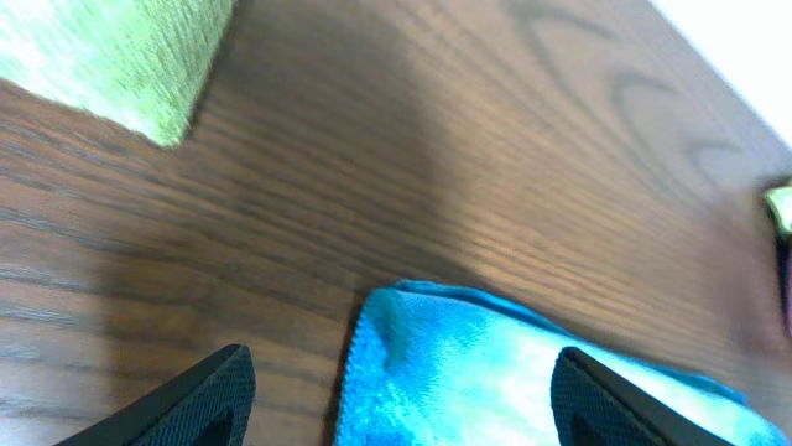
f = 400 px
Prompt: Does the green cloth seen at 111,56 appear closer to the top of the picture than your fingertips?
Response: yes

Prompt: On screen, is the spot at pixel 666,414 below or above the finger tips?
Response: below

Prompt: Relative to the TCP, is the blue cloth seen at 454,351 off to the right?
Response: yes

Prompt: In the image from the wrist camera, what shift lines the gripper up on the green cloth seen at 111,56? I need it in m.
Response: left by 0.068 m; up by 0.066 m

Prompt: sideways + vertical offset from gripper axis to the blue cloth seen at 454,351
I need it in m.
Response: right by 0.022 m; down by 0.040 m

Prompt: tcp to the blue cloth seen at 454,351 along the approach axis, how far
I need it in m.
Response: 0.047 m

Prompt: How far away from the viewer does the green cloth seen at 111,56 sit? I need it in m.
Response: 0.095 m

